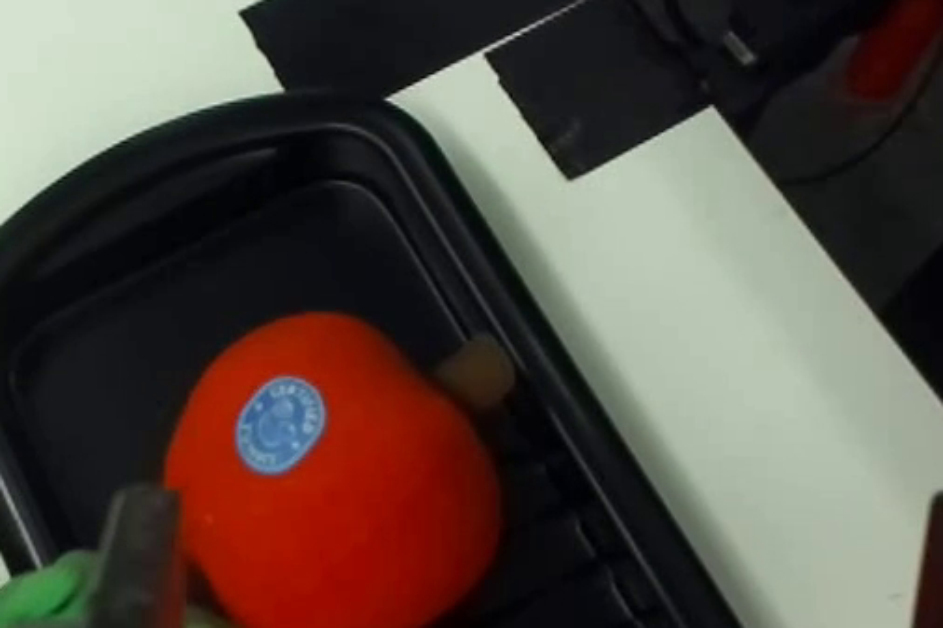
I'm about to grab the toy at (x=328, y=461). How wide is it? Reply in plain English.
Just about 2.8 inches.
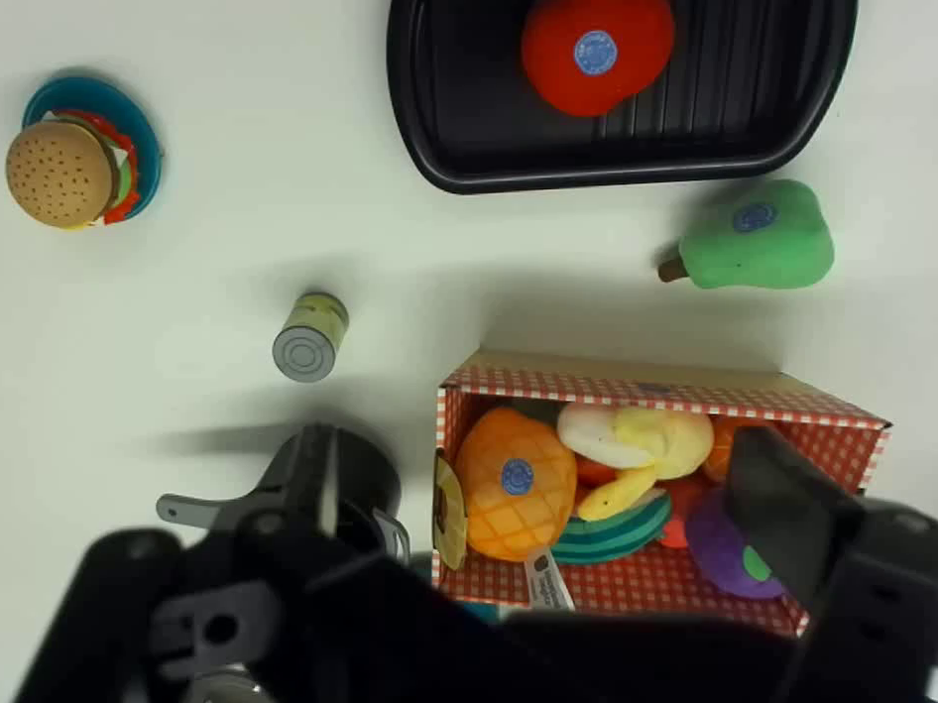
I'm about to grab the pineapple plush toy. How wide is it? Reply in plain English.
Just about 3.0 inches.
